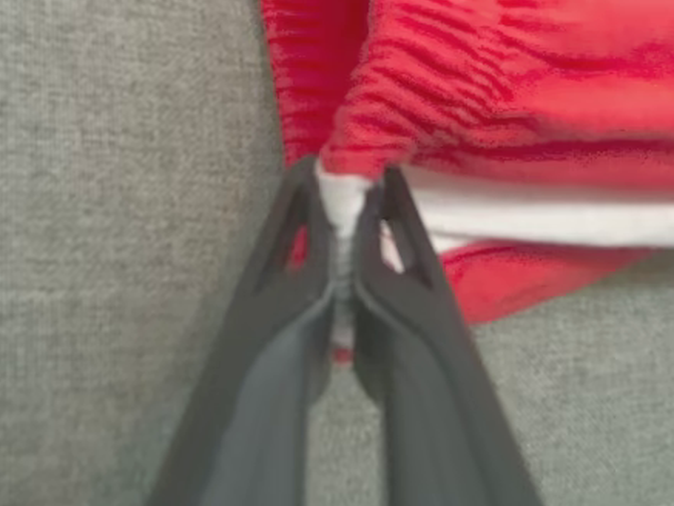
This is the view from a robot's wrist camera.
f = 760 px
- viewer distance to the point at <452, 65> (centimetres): 12.0
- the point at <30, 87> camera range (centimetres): 10.5
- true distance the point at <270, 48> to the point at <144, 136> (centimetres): 2.8
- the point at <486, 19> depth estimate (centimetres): 13.0
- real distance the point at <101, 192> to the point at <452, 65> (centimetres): 5.8
